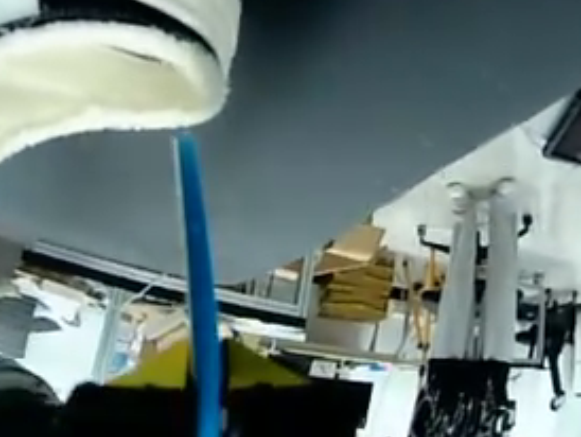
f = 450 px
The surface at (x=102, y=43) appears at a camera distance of twelve centimetres.
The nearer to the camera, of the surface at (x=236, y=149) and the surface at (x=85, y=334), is the surface at (x=236, y=149).
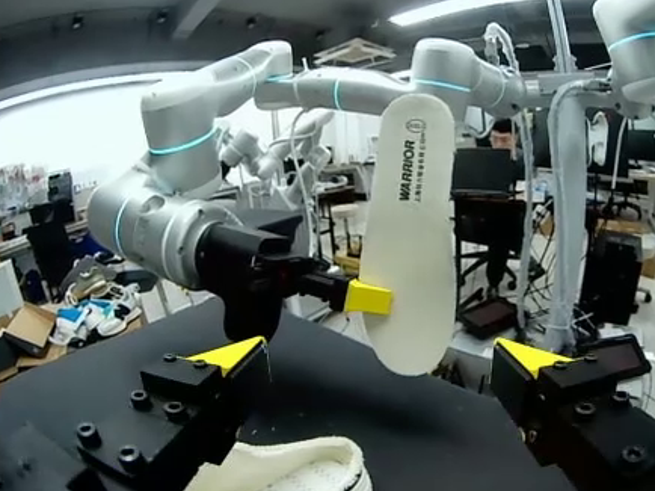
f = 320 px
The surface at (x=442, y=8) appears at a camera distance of two hundred fifty-five centimetres.
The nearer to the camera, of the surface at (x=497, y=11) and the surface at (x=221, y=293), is the surface at (x=221, y=293).
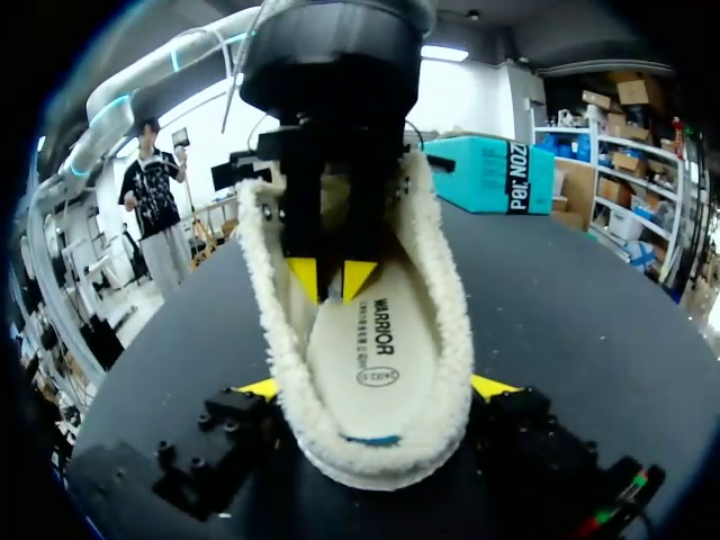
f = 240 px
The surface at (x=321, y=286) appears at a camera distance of fifteen centimetres.
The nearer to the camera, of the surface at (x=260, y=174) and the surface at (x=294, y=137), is the surface at (x=294, y=137).
